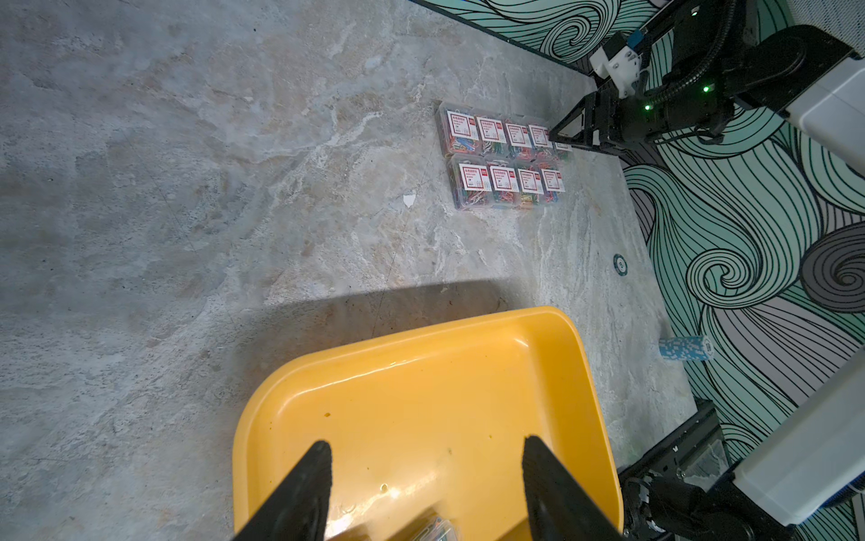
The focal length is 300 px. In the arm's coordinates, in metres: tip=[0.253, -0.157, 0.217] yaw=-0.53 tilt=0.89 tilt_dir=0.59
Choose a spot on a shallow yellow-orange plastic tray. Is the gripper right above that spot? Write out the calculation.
Shallow yellow-orange plastic tray: at (425, 404)
Spot straight below the gripper: (317, 405)
Gap right in the image ≈ 0.106 m
Gap up in the image ≈ -0.004 m
Image right, in the arm's axes = (cos(yaw), sin(yaw)) = (cos(-0.53), sin(-0.53)) = (0.863, -0.506)
Image up, in the arm's axes = (-sin(yaw), cos(yaw)) = (0.506, 0.863)
Move = gap right × image right + gap up × image up = 0.106 × (0.863, -0.506) + (-0.004) × (0.506, 0.863) = (0.089, -0.057) m
Target = tip + move = (0.253, -0.157) + (0.089, -0.057) = (0.342, -0.214) m
Length of the move = √(0.089² + (-0.057)²) = 0.106 m
Lined up (within 0.02 m)? 0.106 ≥ 0.02, so no
